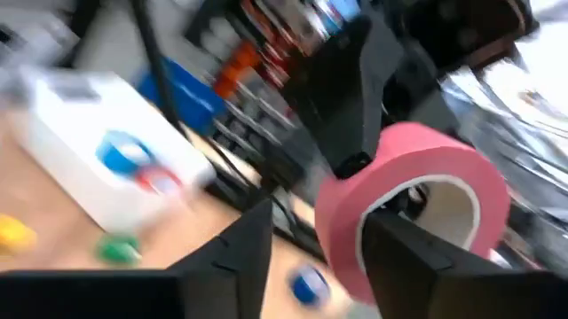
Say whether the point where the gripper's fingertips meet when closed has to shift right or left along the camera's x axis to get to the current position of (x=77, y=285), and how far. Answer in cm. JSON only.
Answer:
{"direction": "left", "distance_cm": 3.6}

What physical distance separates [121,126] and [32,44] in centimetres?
13.8

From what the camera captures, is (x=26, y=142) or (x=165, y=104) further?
(x=165, y=104)

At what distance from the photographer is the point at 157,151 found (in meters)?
0.378

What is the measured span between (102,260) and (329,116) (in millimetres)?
298

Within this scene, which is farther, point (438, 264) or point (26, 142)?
point (26, 142)

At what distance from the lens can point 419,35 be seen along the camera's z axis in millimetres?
158

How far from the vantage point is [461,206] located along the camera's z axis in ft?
0.332

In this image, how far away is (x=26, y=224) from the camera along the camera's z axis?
266 mm

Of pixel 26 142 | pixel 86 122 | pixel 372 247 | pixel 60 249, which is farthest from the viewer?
pixel 86 122

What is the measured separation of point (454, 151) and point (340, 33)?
71 millimetres

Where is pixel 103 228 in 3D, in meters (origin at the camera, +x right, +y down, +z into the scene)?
(-0.201, 0.074, 0.312)

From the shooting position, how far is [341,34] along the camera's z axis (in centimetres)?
12.4

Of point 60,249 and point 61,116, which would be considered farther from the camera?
point 61,116

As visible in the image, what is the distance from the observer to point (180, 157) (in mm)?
379

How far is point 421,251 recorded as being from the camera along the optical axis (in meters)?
0.065

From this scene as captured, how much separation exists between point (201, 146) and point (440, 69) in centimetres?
48.5

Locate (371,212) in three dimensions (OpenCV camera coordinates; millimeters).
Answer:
(28, 16, 92)

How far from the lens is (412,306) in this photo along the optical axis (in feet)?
0.219

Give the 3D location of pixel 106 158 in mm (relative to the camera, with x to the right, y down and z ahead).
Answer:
(-201, -3, 319)

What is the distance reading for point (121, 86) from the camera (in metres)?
0.409

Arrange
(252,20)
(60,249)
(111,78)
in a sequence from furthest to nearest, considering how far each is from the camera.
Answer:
(111,78) → (60,249) → (252,20)

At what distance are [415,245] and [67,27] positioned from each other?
0.502 meters

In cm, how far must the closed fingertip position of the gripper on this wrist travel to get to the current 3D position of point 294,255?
42.0

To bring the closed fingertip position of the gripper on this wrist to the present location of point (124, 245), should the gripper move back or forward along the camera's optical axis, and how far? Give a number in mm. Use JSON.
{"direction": "forward", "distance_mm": 193}

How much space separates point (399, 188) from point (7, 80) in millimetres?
438

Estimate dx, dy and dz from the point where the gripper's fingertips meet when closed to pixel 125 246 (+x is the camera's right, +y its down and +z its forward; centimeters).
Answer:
(-18.2, 7.3, 19.4)
